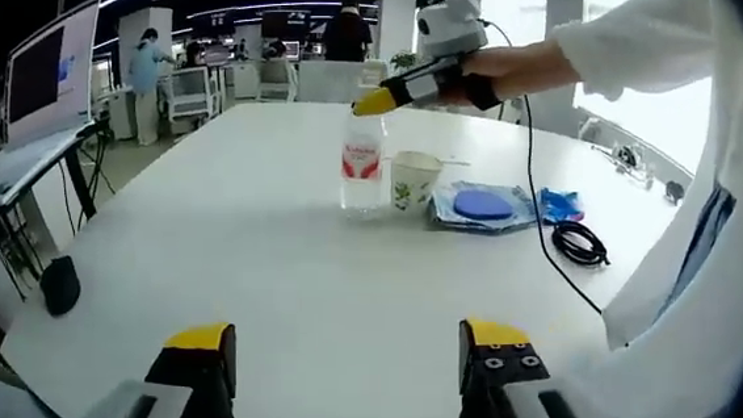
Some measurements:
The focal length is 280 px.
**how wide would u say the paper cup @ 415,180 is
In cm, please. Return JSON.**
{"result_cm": 6.2}

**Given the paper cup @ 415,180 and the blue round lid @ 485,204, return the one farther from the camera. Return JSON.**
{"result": "blue round lid"}

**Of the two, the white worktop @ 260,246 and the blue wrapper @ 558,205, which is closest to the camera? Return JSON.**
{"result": "white worktop"}

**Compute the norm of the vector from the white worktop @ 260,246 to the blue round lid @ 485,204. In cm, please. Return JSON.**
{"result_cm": 34.2}

